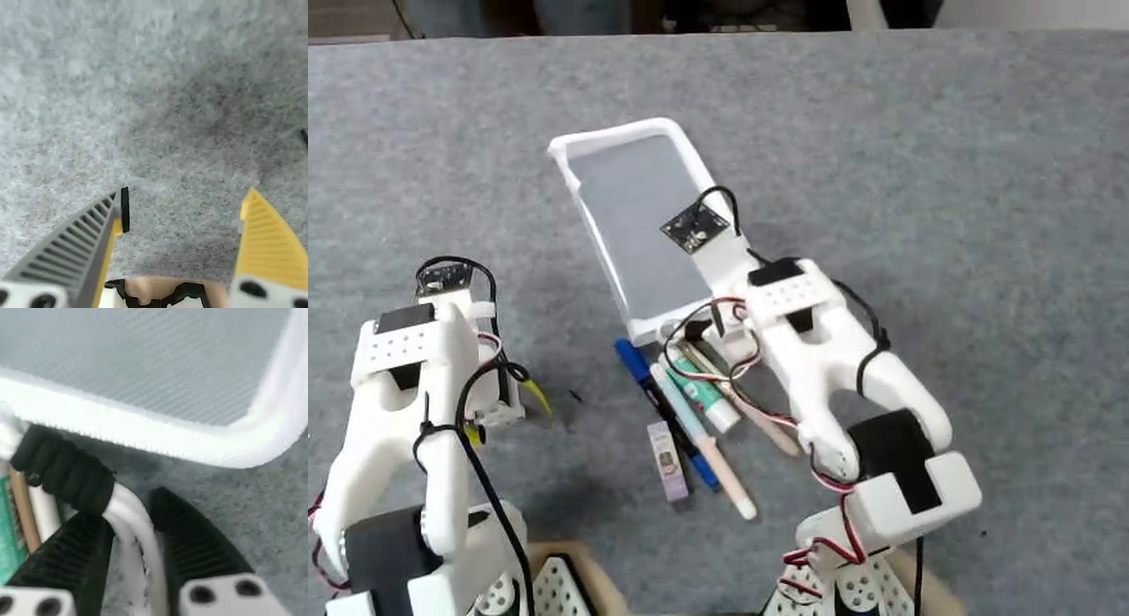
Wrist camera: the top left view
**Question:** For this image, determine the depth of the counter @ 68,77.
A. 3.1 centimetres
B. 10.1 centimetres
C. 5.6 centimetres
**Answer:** B. 10.1 centimetres

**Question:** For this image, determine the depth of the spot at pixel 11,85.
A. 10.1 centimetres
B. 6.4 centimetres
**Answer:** A. 10.1 centimetres

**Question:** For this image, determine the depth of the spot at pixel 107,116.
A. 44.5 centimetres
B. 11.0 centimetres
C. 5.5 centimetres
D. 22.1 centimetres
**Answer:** B. 11.0 centimetres

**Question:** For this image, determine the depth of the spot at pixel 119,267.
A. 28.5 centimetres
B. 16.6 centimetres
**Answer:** B. 16.6 centimetres

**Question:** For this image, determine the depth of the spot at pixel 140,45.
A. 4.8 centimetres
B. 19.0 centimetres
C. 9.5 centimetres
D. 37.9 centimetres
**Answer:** C. 9.5 centimetres

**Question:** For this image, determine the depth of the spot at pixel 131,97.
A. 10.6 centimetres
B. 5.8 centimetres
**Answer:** A. 10.6 centimetres

